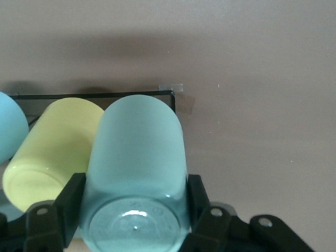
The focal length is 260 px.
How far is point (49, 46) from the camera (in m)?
0.312
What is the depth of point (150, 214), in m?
0.127
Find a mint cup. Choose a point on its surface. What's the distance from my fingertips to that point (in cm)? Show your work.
Where the fingertips would meet: pixel (138, 186), depth ≈ 16.4 cm
Mint cup: pixel (136, 166), depth ≈ 13.8 cm
Forward = object depth − fingertip depth = 13.8 − 16.4 = -2.6 cm
Right of the fingertips ≈ 0.0 cm
Down from the fingertips ≈ -2.1 cm
Distance = √(forward² + right² + down²) = √((-2.6)² + 0.0² + (-2.1)²) = 3.3 cm
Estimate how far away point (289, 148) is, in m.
0.347
